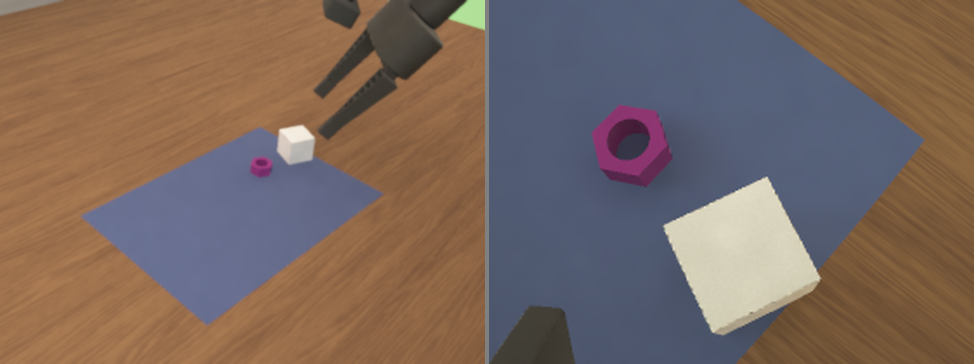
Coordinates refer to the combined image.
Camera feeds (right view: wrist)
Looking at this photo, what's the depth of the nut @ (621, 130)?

20.3 cm.

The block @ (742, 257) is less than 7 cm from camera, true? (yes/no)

No.

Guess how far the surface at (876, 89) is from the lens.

20.8 cm.

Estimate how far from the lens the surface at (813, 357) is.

17.9 cm.

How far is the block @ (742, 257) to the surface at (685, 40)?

10.6 cm.

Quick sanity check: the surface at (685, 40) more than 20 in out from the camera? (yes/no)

No.

